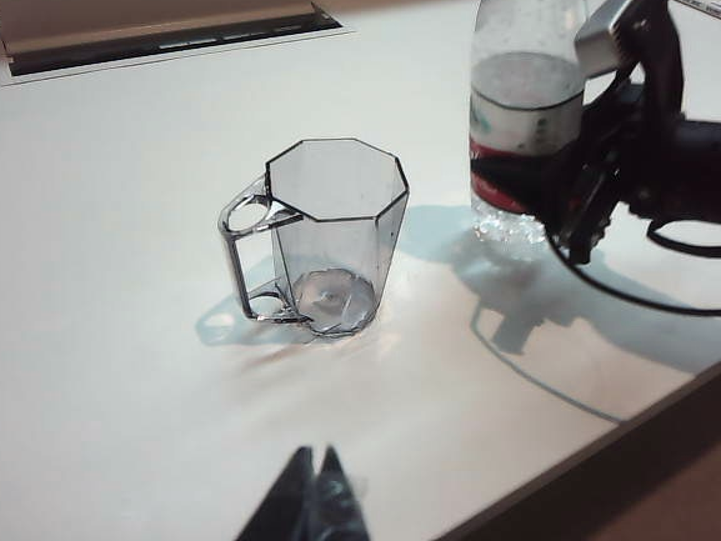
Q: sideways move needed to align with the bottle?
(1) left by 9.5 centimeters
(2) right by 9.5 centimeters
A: 2
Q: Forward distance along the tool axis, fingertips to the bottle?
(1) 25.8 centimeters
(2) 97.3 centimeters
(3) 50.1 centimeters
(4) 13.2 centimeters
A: 1
